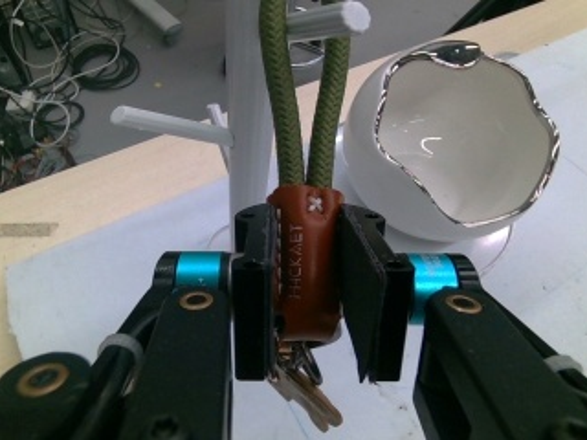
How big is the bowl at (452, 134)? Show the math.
Real size ≈ 13.8 cm
Edge pixels: (360, 195), (533, 92)
Size in the image = √((533 − 360)² + (195 − 92)²) = 201 px
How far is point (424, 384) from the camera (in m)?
0.075
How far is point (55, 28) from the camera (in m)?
1.328
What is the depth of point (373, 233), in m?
0.091
